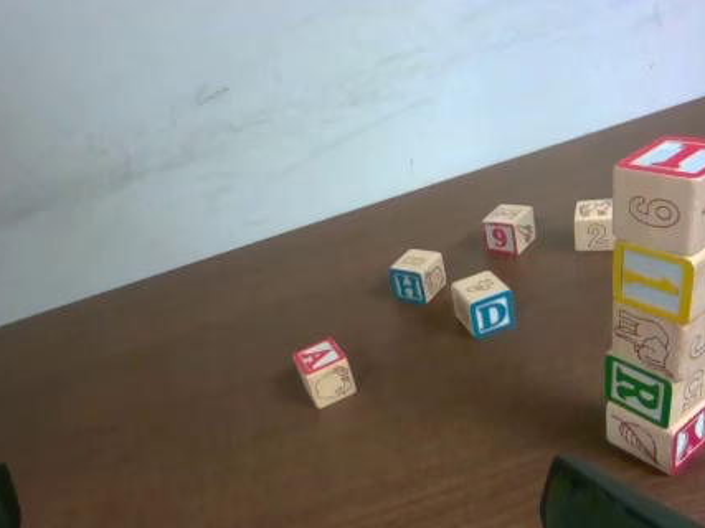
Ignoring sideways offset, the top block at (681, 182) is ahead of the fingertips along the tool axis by 10.7 centimeters.
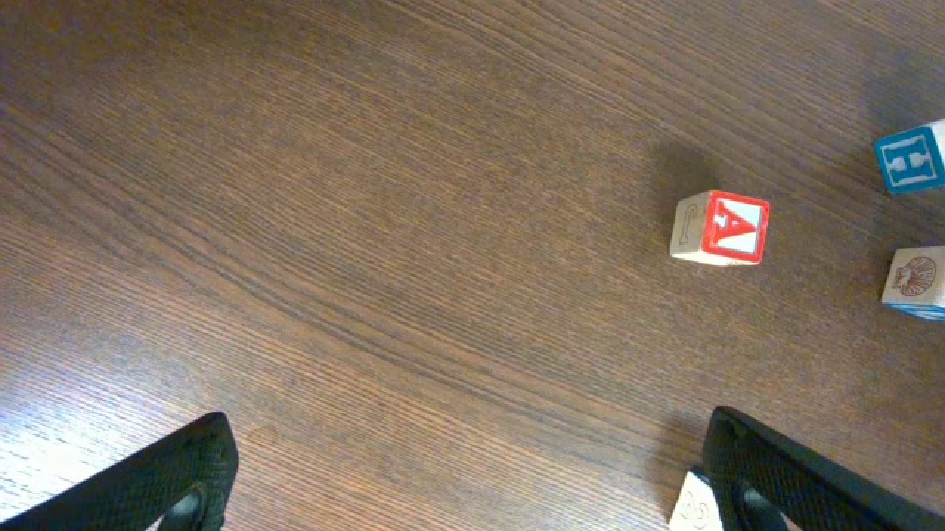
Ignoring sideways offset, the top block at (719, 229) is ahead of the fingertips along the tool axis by 13.3 centimeters.
